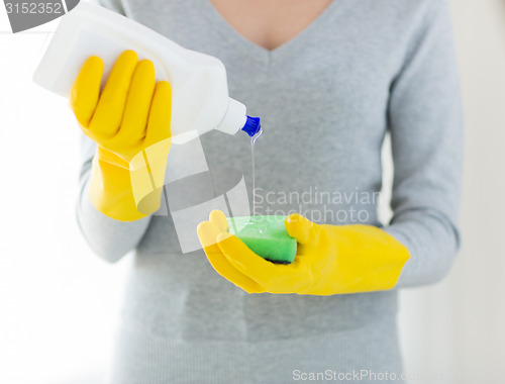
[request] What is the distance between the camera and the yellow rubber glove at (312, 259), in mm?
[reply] Looking through the camera, the yellow rubber glove at (312, 259) is about 936 millimeters away.
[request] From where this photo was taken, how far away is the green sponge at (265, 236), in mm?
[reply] The range from the camera to the green sponge at (265, 236) is 905 millimeters.
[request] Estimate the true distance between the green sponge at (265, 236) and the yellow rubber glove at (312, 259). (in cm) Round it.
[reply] The straight-line distance between the green sponge at (265, 236) and the yellow rubber glove at (312, 259) is 7 centimeters.
